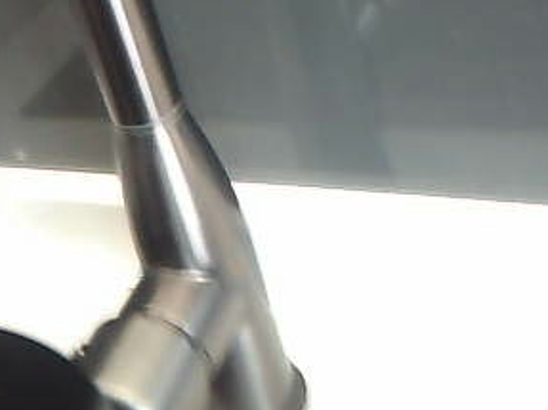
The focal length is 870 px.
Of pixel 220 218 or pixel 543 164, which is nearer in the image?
pixel 220 218

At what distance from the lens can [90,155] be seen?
407 millimetres

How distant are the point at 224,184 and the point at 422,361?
0.403ft

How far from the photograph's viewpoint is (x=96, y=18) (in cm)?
24.6

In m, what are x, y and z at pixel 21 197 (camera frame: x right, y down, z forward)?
(-0.124, -0.003, 0.420)

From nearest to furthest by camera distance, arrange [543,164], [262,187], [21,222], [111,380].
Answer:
[111,380], [543,164], [262,187], [21,222]

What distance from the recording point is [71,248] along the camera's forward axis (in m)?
0.420

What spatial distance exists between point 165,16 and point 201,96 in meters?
0.038

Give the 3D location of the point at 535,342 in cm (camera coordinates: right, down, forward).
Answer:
(10.1, 5.3, 35.5)

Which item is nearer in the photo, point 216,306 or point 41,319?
point 216,306

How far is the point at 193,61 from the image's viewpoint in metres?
0.347

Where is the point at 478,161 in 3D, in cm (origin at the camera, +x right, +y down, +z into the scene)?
(7.7, -1.7, 33.7)

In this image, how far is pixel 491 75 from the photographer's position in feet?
1.021

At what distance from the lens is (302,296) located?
38.8 cm

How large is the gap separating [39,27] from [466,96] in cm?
17.9

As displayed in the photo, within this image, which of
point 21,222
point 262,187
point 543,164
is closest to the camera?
point 543,164

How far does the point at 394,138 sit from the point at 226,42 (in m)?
0.075

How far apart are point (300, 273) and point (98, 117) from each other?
0.375 ft

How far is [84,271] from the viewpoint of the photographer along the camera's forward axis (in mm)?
420

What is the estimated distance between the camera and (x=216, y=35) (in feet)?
1.099

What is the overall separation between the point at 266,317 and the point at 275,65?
96 millimetres

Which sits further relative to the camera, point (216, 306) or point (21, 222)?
point (21, 222)

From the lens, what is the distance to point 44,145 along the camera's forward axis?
1.353ft
